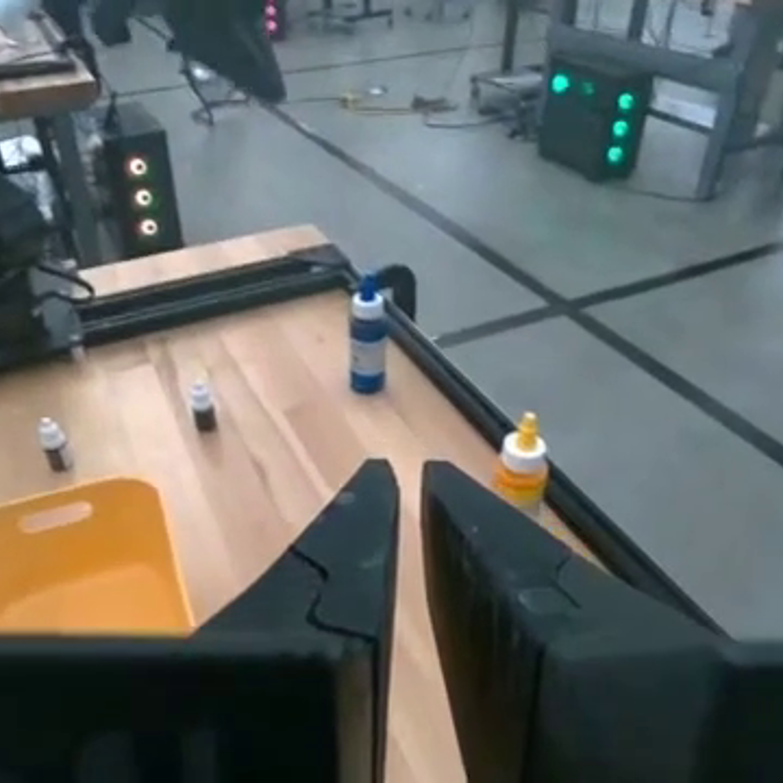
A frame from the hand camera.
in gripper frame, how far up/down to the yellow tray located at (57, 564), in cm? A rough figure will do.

down 23

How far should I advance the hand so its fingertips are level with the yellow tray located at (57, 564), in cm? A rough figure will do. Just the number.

32

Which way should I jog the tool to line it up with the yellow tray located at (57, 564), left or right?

left

